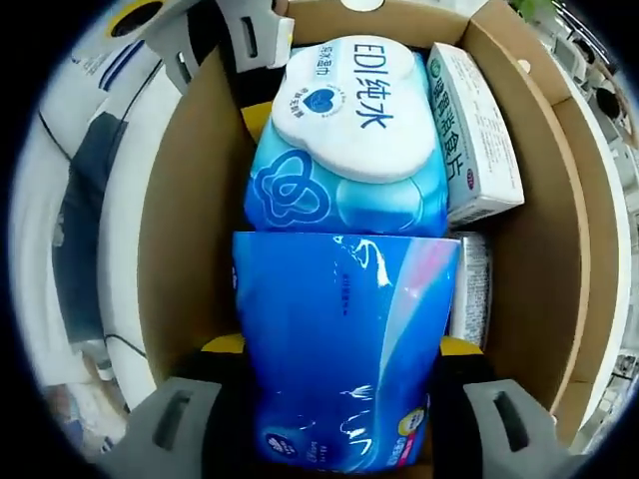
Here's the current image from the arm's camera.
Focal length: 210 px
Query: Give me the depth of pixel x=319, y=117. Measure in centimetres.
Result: Approximately 7.6 cm.
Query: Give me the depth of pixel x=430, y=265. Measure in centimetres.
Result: Approximately 7.4 cm.
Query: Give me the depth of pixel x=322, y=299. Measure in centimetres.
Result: Approximately 7.2 cm.
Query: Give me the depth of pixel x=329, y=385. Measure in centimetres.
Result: Approximately 6.8 cm.
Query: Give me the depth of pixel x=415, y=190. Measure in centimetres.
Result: Approximately 7.8 cm.
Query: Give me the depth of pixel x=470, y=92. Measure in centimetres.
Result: Approximately 7.0 cm.
